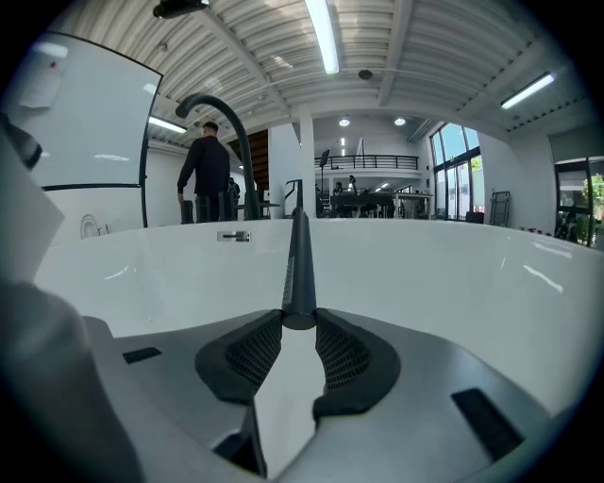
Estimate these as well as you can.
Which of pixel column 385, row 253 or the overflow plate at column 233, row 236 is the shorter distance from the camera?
pixel column 385, row 253
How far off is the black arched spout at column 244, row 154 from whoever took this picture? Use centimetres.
about 33 centimetres
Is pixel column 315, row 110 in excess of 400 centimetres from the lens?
no
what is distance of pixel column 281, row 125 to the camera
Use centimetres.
about 330 centimetres
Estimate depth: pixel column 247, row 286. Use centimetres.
about 35 centimetres
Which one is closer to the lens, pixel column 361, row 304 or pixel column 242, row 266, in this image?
pixel column 361, row 304
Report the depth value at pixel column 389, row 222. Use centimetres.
about 26 centimetres
